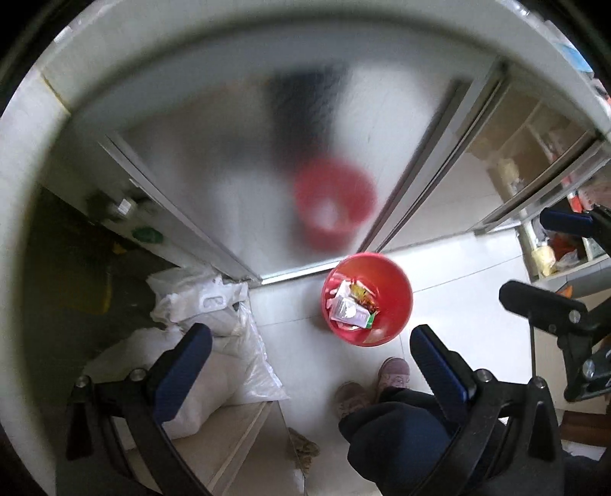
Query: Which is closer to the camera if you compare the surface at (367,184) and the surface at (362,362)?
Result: the surface at (367,184)
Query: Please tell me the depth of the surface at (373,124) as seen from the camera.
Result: around 18.0 cm
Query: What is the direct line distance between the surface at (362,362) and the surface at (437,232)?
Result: around 46.6 cm
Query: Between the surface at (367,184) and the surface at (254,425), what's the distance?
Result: around 48.9 cm
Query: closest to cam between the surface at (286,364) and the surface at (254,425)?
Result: the surface at (254,425)
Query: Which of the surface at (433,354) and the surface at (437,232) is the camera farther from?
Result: the surface at (437,232)
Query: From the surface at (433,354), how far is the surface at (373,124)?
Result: around 18.8 cm
